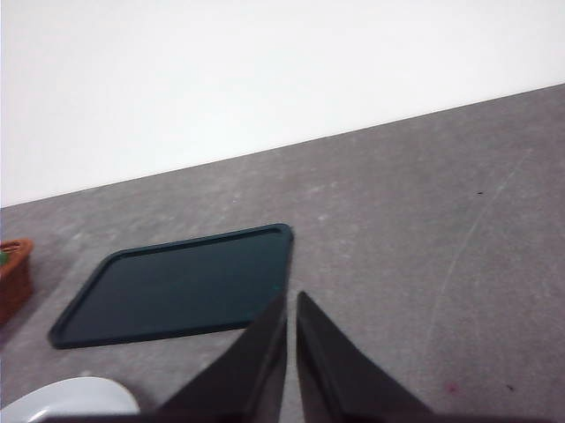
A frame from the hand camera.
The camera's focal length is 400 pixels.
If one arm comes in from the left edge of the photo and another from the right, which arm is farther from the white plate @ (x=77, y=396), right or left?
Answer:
right
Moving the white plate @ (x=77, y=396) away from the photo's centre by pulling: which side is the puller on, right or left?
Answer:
left
